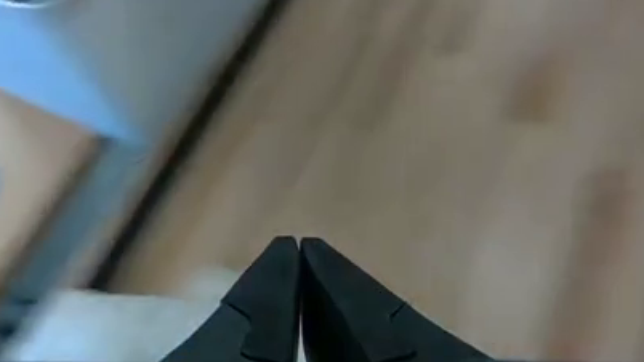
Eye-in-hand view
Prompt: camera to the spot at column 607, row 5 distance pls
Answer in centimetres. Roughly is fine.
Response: 53 cm

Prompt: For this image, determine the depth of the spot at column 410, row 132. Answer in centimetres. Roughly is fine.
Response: 48 cm

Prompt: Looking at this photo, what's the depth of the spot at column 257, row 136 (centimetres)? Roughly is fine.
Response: 48 cm

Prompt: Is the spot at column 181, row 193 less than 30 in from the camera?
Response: yes

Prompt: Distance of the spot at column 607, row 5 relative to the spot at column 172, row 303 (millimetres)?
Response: 488 mm

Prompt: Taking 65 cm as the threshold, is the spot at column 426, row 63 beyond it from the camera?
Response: no

